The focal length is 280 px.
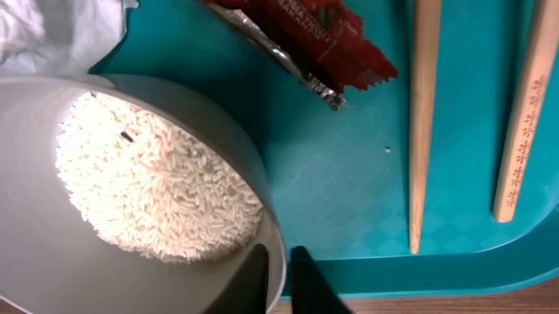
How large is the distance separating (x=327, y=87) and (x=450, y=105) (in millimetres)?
57

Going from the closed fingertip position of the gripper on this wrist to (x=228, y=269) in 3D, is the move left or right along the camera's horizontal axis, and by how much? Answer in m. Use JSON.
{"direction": "left", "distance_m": 0.023}

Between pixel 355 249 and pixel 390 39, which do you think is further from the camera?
pixel 355 249

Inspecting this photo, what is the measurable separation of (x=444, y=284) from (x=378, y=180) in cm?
7.0

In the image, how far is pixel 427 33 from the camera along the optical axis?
0.286 feet

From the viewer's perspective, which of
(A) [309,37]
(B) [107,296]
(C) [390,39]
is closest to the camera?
(A) [309,37]

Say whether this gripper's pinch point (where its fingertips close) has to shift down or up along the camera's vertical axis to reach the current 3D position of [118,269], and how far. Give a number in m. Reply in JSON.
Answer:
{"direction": "down", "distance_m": 0.018}

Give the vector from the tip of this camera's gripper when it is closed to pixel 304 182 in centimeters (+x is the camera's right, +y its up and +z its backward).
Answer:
(1.2, 2.2, -3.8)

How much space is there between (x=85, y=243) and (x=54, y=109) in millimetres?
62

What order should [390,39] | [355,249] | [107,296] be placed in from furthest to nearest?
1. [355,249]
2. [107,296]
3. [390,39]

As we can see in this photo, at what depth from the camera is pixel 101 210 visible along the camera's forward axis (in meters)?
0.128

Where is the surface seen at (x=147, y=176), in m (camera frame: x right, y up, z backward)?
(-0.056, -0.008, -0.118)

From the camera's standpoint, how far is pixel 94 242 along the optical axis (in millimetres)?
132

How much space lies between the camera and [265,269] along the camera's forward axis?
3.16 inches

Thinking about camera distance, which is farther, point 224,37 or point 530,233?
point 530,233

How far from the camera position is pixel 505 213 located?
0.127 metres

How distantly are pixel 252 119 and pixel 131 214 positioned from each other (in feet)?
0.232

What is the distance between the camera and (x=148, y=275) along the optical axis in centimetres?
13.3

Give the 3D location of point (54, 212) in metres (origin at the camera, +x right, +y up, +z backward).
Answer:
(-0.098, -0.024, -0.121)

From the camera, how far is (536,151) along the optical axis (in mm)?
117

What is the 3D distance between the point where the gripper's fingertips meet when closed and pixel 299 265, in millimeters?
21

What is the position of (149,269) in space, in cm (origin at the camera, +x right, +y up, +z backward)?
(-6.2, -5.3, -13.4)

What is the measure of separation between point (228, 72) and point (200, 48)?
1.3 cm

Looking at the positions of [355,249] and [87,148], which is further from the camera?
[355,249]

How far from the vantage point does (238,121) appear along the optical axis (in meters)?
0.119

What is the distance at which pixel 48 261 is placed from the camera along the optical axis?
0.118 metres

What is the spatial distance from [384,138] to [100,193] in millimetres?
126
